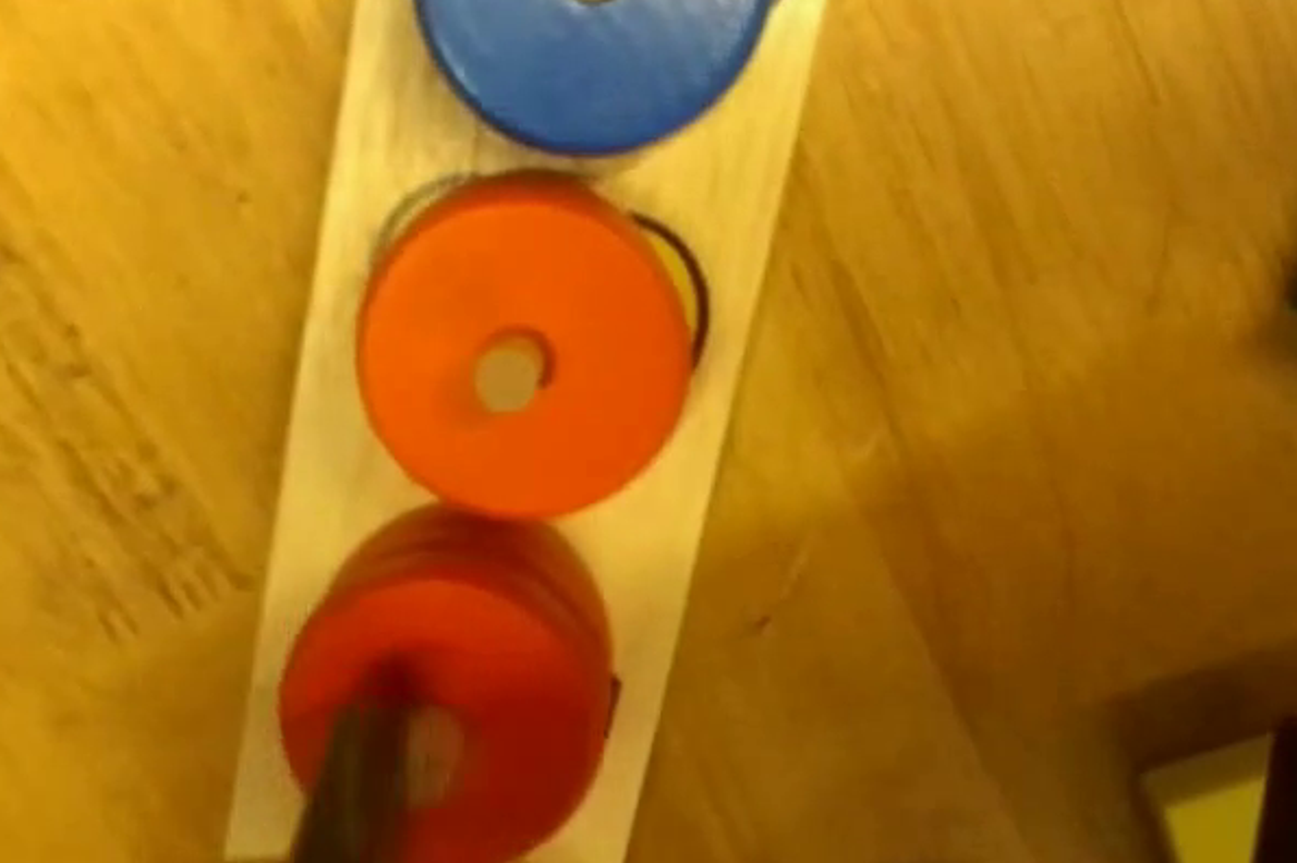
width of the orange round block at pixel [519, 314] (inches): 1.4
